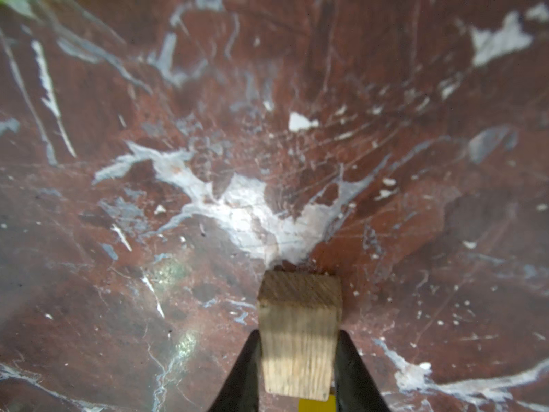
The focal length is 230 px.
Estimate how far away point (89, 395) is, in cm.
17.4
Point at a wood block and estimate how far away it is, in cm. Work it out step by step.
Location: (299, 299)
Edges: (259, 330), (337, 339)
Size in the image = √((337 - 259)² + (339 - 330)²) = 79 px
Physical size ≈ 2.9 cm
Distance from the camera = focal length · physical size / size in the image = 230 · 2.9 / 79 = 8.4 cm
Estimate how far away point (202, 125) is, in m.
0.072
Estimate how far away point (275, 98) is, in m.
0.066
